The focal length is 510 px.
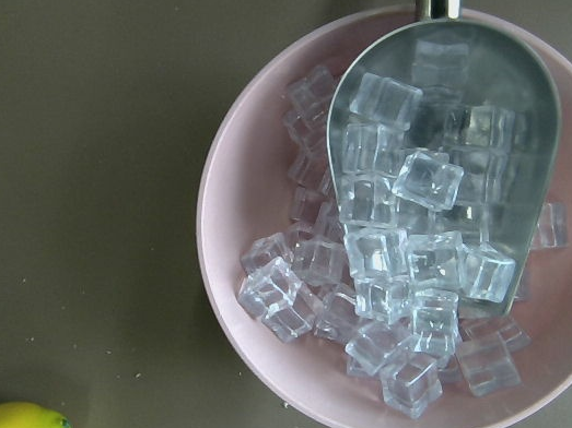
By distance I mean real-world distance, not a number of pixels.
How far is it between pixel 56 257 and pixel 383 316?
22.1 centimetres

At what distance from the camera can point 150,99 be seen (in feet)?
1.096

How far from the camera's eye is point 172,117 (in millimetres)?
334

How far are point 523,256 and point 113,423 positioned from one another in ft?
0.904

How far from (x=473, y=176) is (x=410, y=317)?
0.242 ft

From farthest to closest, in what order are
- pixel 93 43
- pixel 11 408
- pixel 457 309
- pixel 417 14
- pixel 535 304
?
pixel 93 43, pixel 11 408, pixel 535 304, pixel 457 309, pixel 417 14

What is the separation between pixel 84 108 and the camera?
13.22 inches

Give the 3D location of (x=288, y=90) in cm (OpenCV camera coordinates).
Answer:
(0.1, -6.4, 26.2)

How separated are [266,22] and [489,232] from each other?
0.640ft

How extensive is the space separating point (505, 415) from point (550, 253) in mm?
95

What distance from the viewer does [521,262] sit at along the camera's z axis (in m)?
0.232

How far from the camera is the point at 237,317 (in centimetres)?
25.0

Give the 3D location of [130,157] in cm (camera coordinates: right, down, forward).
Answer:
(-10.2, -3.7, 33.5)

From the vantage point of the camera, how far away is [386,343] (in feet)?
0.824

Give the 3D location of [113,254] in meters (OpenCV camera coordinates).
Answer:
(-0.115, 0.027, 0.336)

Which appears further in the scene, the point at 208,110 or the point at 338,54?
the point at 208,110

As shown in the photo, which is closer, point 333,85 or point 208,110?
point 333,85

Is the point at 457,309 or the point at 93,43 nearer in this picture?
the point at 457,309

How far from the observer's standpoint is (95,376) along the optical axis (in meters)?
0.337

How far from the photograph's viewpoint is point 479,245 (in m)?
0.238

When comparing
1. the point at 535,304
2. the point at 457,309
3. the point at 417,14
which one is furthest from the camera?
the point at 535,304

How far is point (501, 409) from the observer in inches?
9.32

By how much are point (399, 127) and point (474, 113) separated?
0.034m
